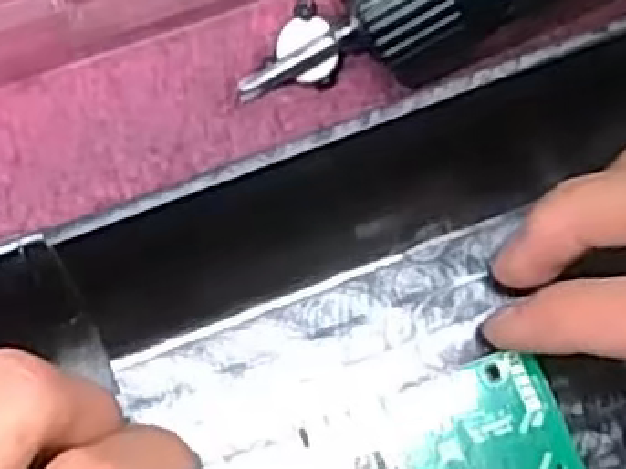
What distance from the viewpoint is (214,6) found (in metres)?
0.263

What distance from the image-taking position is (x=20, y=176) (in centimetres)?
24.7

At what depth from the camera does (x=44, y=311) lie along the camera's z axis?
229 millimetres

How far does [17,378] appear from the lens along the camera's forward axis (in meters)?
0.181

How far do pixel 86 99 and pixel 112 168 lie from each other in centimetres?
1.7

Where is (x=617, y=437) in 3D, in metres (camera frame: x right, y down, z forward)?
(0.065, 0.043, 0.236)

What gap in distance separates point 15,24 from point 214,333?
0.273 feet

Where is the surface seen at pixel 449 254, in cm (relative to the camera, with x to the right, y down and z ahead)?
(2.9, 0.4, 24.3)

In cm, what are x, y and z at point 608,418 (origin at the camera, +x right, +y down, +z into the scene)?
(6.3, 3.9, 23.7)

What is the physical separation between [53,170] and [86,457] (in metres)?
0.084

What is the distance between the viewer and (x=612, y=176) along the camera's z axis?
0.714 ft

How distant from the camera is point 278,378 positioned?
0.765ft

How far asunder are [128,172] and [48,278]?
0.034 metres

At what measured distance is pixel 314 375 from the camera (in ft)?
0.768

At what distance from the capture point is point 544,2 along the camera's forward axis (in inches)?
9.37

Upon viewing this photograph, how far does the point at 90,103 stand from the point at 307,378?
8.0cm

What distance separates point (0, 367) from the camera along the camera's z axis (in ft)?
0.595
